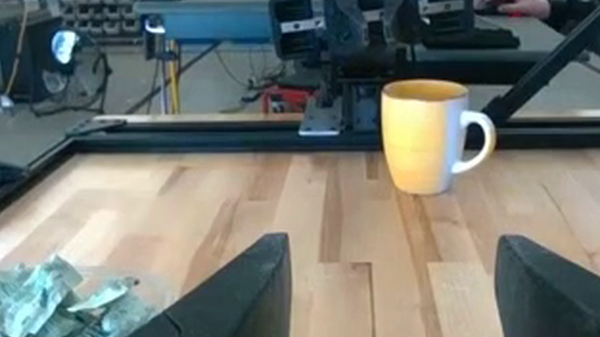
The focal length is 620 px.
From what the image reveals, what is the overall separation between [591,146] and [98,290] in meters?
0.449

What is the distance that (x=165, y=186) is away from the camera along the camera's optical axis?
51.3 centimetres

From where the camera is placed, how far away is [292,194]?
490mm

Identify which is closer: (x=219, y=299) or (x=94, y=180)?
(x=219, y=299)

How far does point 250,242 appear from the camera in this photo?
0.430 m

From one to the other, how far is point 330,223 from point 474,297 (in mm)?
122

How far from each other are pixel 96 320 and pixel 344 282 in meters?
0.144

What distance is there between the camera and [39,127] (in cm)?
297.9

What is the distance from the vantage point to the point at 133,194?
500mm

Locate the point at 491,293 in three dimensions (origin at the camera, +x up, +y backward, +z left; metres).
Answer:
(-0.075, -0.365, -0.115)

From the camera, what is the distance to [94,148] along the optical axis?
1.940 feet

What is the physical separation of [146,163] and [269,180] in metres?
0.117

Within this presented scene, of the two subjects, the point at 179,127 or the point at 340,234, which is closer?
the point at 340,234

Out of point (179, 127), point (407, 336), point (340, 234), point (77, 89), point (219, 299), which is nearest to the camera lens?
point (219, 299)

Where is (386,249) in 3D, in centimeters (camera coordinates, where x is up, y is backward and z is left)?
(-5.4, -41.3, -5.8)

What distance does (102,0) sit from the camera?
11.464ft

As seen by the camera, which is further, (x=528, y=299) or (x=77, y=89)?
(x=77, y=89)

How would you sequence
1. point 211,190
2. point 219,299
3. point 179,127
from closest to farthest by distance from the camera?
point 219,299 → point 211,190 → point 179,127

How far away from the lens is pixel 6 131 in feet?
9.744

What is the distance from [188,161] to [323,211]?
0.493 feet

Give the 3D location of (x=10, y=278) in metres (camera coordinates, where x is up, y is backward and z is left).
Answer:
(-0.064, -0.373, 0.168)

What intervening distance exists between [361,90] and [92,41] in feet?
9.915

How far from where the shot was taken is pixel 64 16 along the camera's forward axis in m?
3.500
